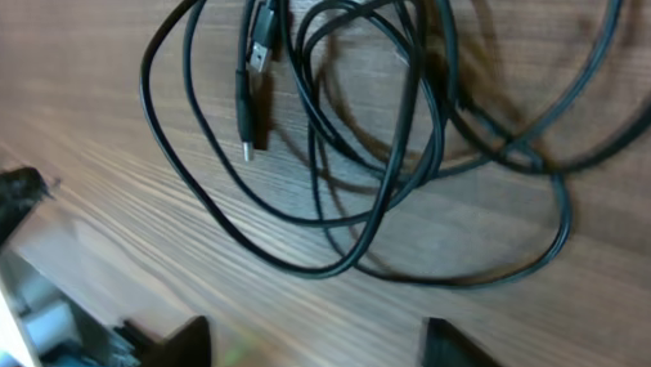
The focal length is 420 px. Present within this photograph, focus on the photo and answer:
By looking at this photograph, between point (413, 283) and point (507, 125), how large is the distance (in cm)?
9.0

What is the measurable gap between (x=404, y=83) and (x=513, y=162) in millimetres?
51

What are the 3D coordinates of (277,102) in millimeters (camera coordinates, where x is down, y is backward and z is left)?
(-41, -213, 25)

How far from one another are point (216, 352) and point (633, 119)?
0.35m

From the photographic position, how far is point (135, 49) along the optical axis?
0.27m

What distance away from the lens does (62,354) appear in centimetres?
218.0

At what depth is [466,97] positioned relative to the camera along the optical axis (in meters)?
0.15

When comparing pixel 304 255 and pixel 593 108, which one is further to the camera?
pixel 304 255

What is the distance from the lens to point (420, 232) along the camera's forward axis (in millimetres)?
189

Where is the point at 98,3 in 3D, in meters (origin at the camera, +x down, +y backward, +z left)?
(-0.122, -0.279, 0.154)

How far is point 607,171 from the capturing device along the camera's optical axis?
13.5 centimetres

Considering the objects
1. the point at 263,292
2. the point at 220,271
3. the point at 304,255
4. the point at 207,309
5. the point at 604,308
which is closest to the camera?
the point at 604,308

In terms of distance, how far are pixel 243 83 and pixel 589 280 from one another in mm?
176

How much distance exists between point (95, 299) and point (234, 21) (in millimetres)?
472

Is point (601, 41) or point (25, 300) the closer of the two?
point (601, 41)

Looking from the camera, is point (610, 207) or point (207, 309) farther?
point (207, 309)

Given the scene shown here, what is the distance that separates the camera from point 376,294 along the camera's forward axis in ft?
0.72

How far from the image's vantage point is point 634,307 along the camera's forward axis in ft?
0.48

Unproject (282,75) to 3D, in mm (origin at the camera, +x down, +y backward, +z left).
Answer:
(-53, -204, 21)

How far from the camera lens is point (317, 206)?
223 mm

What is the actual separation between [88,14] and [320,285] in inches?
9.79

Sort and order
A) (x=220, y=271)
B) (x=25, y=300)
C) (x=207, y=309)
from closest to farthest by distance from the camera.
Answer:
(x=220, y=271) → (x=207, y=309) → (x=25, y=300)

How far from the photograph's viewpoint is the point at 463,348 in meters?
0.08
